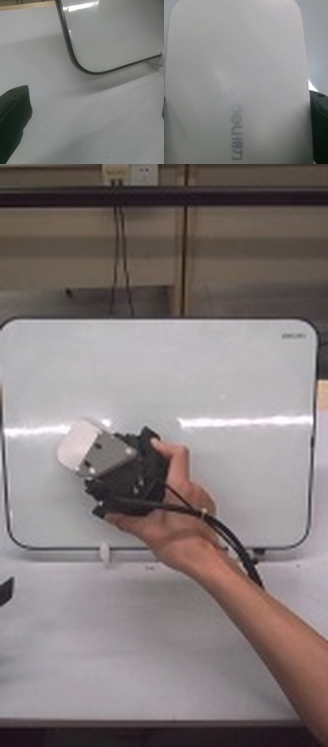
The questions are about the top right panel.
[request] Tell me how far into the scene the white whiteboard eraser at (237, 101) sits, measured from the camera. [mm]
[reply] 85
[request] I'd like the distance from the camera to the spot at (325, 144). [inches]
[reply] 3.2
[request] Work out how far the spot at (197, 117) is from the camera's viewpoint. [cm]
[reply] 8.2
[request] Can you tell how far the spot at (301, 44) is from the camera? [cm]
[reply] 9.4
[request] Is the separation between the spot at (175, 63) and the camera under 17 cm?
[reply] Yes
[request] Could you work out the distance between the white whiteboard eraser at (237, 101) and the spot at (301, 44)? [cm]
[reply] 3.6
